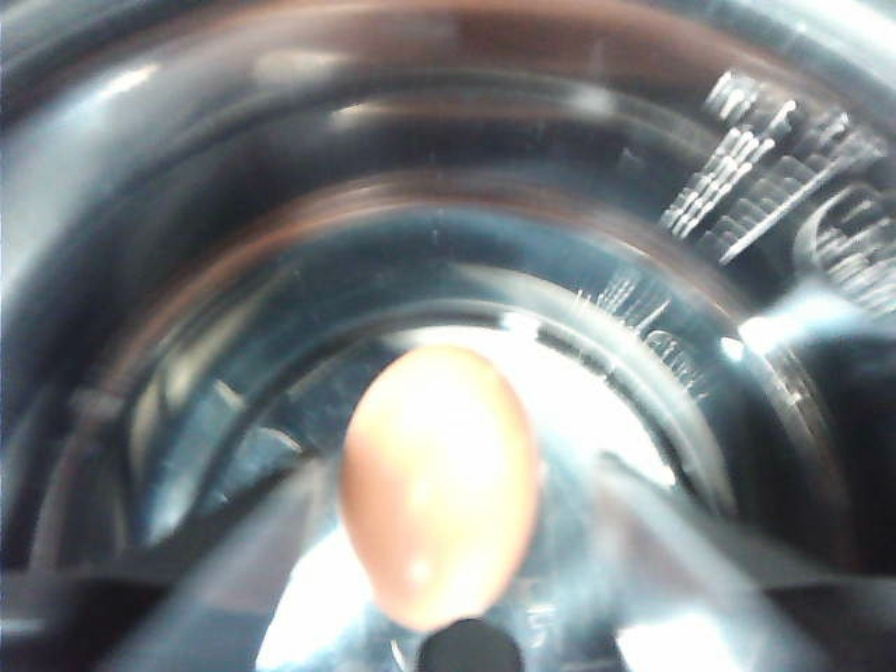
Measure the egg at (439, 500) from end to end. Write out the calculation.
Physical size ≈ 5.4 cm
Endpoints: (439, 346), (439, 626)
Size in the image = 626 − 346 = 280 px
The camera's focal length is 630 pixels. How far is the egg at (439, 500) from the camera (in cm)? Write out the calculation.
Distance from the camera = focal length × physical size ÷ size in the image = 630 × 5.4 ÷ 280 = 12.2 cm
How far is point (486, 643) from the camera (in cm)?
17.0
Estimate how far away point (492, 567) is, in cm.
11.5
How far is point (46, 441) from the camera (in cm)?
14.5
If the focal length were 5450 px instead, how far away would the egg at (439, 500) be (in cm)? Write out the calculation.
Distance from the camera = focal length × physical size ÷ size in the image = 5450 × 5.4 ÷ 280 = 105.1 cm
